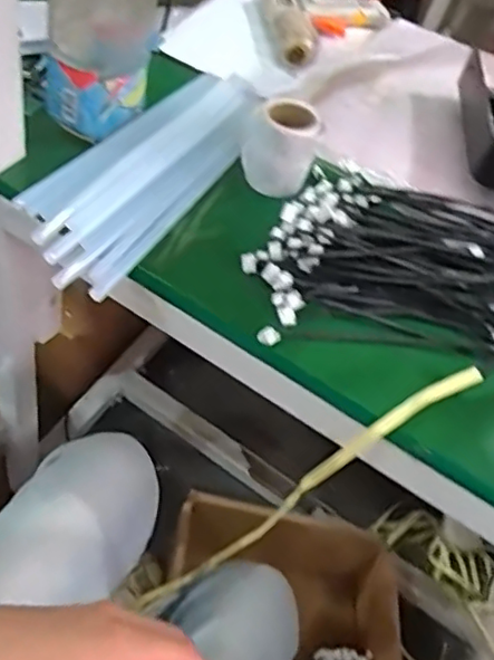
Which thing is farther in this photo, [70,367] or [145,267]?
[70,367]

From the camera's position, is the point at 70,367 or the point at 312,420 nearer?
the point at 312,420

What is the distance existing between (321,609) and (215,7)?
0.939m

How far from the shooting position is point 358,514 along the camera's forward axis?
1.283 metres

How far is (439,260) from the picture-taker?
0.552 meters

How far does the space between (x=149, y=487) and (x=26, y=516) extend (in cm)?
11.5

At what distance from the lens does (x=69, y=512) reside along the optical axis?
56.8 centimetres

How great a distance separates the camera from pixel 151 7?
553 millimetres

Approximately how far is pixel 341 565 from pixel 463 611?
184mm

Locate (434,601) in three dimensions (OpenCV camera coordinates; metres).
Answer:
(0.282, 0.407, 1.111)

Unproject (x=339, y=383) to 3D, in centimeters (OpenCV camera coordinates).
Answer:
(6.8, 3.7, 50.6)

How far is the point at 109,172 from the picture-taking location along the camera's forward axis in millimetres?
548

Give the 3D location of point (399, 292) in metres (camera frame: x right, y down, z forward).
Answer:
(0.122, -0.033, 0.541)

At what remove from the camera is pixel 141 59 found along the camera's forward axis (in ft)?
1.932

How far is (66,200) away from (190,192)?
11.5cm

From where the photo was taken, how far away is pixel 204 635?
2.017ft

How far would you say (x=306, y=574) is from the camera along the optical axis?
3.718 feet

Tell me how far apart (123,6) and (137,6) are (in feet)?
0.049

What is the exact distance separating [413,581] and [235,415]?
0.473 m

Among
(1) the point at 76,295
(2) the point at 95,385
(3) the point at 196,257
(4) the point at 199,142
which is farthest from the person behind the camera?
(2) the point at 95,385

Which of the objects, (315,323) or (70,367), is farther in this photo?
(70,367)

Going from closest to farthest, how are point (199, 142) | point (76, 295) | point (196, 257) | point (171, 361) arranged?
point (196, 257)
point (199, 142)
point (76, 295)
point (171, 361)

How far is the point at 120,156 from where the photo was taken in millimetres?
562
